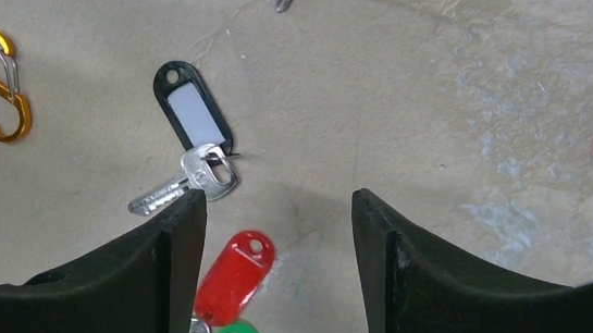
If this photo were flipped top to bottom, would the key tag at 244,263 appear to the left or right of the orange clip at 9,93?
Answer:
Right
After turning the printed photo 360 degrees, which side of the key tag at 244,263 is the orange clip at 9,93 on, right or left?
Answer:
Left
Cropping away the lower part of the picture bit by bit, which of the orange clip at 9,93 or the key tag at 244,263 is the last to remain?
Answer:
The orange clip
